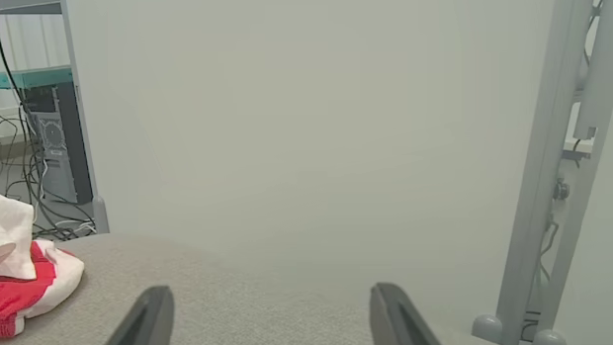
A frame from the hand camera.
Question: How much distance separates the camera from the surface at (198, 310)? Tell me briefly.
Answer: About 419 mm from the camera.

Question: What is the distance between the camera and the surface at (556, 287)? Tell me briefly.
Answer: I'd say 635 mm.

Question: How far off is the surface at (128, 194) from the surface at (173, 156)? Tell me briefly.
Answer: That's roughly 209 mm.

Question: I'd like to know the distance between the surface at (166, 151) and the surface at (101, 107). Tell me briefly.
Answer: About 230 mm, straight-line.

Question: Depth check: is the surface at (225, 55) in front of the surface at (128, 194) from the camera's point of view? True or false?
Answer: true

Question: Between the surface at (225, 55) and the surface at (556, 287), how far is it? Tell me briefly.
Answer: 614 mm or so.

